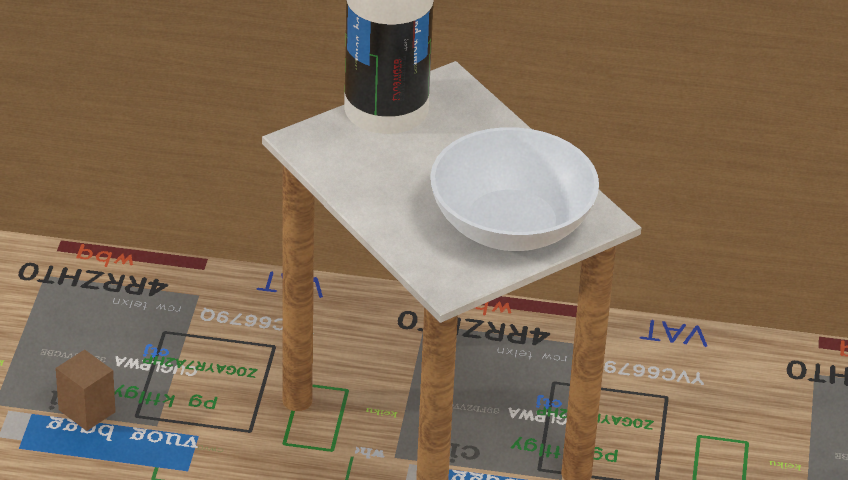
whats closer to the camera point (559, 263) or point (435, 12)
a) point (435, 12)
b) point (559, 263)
b) point (559, 263)
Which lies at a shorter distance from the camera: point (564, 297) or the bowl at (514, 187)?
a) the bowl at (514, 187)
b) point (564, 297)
a) the bowl at (514, 187)
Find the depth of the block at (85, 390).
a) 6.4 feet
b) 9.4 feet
a) 6.4 feet
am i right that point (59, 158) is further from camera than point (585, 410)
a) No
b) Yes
b) Yes
